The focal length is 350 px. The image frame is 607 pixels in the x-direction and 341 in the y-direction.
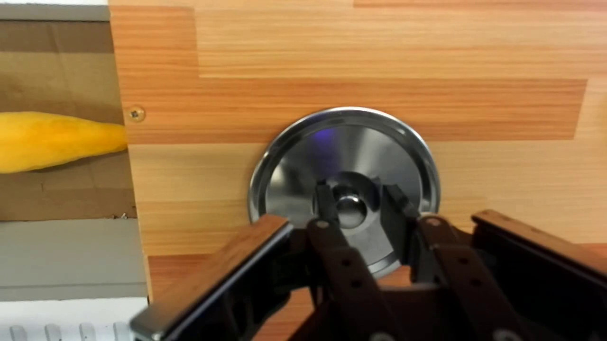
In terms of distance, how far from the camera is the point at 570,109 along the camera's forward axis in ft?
0.58

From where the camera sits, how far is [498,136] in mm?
178

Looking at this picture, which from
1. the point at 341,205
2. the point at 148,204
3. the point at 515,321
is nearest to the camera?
the point at 515,321

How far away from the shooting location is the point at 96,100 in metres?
0.25

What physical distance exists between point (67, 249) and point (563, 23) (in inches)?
12.57

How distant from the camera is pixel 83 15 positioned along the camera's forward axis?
0.19 m

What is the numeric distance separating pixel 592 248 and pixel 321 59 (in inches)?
7.44

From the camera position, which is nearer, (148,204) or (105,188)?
(148,204)

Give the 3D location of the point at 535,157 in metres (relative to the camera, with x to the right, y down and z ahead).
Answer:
(0.121, -0.008, 0.182)

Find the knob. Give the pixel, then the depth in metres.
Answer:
(351, 212), 0.141 metres

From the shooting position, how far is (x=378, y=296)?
8.2 cm

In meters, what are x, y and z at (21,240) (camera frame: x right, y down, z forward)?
(-0.203, 0.050, 0.250)

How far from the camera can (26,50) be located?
228 millimetres

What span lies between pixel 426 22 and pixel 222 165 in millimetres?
117

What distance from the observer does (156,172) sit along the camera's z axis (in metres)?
0.17

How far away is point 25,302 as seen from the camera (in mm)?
187

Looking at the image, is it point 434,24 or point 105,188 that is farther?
point 105,188

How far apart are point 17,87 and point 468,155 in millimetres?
292

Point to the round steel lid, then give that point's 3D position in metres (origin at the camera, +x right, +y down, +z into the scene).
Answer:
[289, 175], at (-0.007, 0.002, 0.170)
